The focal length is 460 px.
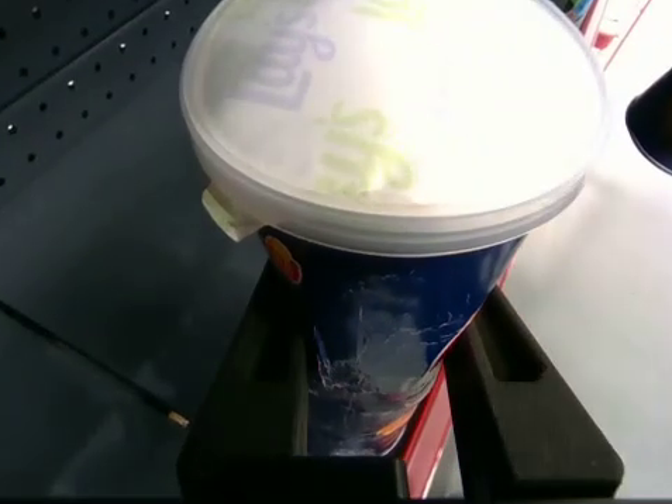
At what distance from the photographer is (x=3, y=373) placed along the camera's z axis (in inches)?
9.73

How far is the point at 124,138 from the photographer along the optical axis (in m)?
0.34

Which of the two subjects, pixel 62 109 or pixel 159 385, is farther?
pixel 62 109

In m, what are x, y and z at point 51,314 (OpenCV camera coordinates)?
(-0.164, 0.036, 0.266)

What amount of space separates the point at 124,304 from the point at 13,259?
3.14 inches

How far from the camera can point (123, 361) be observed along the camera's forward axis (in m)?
0.25

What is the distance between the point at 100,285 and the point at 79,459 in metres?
0.10

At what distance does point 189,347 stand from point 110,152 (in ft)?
0.55

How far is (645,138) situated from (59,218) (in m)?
0.38

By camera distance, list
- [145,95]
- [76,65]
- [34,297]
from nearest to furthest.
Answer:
[34,297]
[76,65]
[145,95]

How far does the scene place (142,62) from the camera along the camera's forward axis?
372 millimetres

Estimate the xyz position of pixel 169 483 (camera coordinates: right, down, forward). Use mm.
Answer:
(-82, 114, 225)

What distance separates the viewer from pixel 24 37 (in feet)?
0.94

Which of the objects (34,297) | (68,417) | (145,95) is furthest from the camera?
(145,95)

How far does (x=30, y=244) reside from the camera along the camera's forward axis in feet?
0.95

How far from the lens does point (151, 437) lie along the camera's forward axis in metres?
0.24

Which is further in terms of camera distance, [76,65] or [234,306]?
[76,65]

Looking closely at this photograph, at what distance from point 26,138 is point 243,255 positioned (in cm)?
16.6

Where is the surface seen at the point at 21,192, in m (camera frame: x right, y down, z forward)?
(-0.213, -0.041, 0.312)

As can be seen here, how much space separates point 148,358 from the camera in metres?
0.26

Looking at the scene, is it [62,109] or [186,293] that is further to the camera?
[62,109]

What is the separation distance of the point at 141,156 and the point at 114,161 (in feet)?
0.06

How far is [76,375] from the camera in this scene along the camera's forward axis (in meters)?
0.25
